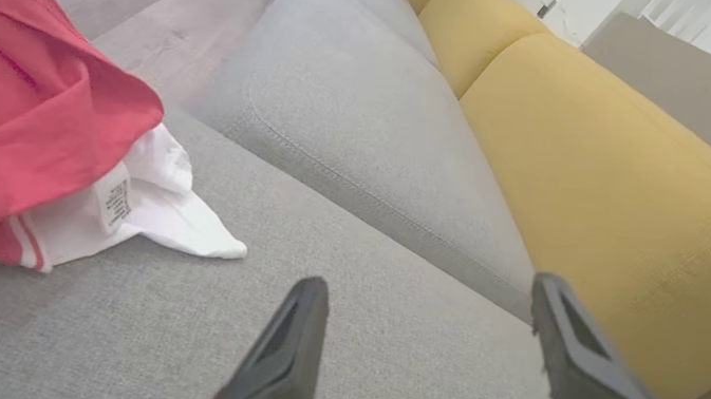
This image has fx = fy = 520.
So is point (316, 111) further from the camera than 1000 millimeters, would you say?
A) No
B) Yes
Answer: A) No
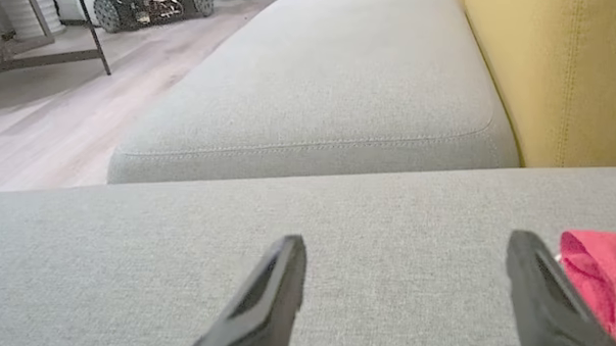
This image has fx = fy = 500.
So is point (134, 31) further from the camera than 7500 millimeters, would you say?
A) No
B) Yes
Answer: A) No
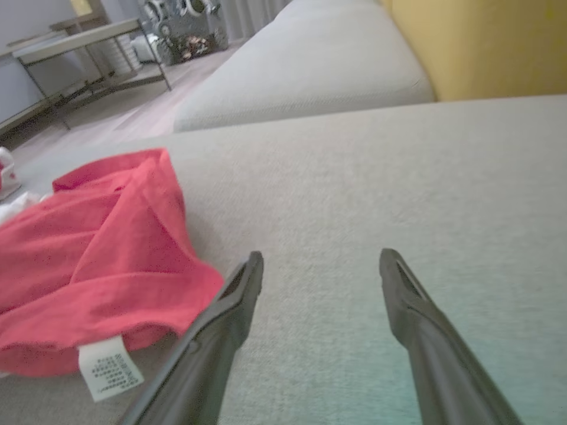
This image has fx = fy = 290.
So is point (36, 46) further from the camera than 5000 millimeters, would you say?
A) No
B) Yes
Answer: A) No
